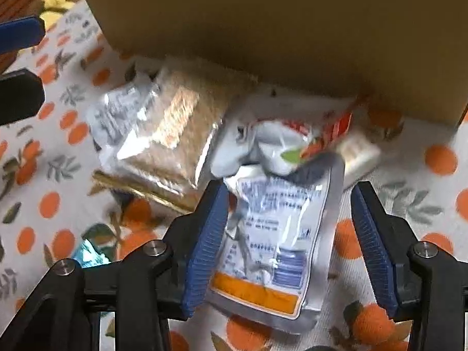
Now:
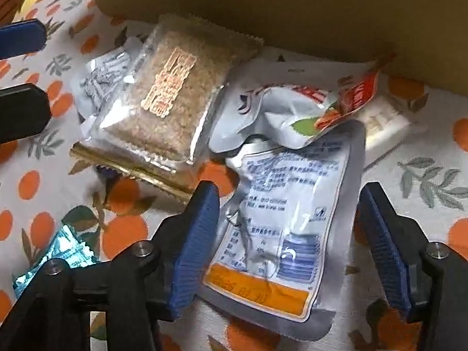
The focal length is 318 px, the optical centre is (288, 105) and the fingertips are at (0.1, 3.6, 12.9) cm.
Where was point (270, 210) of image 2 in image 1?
[265, 229]
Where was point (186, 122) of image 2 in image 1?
[191, 152]
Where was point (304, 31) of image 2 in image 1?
[292, 69]
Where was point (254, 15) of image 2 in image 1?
[250, 54]
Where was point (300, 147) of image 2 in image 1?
[288, 173]
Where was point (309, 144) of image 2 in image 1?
[295, 171]
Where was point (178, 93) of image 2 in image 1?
[184, 127]
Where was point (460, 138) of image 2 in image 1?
[431, 162]
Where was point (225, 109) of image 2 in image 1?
[225, 139]
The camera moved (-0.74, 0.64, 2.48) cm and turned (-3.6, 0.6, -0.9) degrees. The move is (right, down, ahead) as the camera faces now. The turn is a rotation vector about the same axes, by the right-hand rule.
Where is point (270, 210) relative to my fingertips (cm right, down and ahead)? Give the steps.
Match in image 1: (265, 229)
Lens distortion: too large to triangulate
Depth by eye: about 10.9 cm
Right of the camera = (x - centre x) * depth / focal length = (270 - 288) * 10.9 / 318 = -0.6 cm
Down from the camera = (y - centre y) * depth / focal length = (210 - 105) * 10.9 / 318 = 3.6 cm
Offset = (right, down, depth) - fingertips = (-0.6, 3.6, 10.9) - (0.1, 3.6, 12.9) = (-0.7, 0.0, -2.0) cm
Between the fingers? yes
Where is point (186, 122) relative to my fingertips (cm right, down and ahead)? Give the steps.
Match in image 1: (191, 152)
Lens distortion: small
Corrected for the turn = (191, 152) rotated by (3.6, -0.6, 0.9) degrees = (187, 130)
Shift in y = 130 - 122 = 8 px, too small to triangulate
Depth by eye: about 13.9 cm
Right of the camera = (x - centre x) * depth / focal length = (186 - 288) * 13.9 / 318 = -4.5 cm
Down from the camera = (y - centre y) * depth / focal length = (122 - 105) * 13.9 / 318 = 0.7 cm
Offset = (right, down, depth) - fingertips = (-4.5, 0.7, 13.9) - (0.1, 3.6, 12.9) = (-4.6, -2.9, 1.0) cm
Between the fingers? no
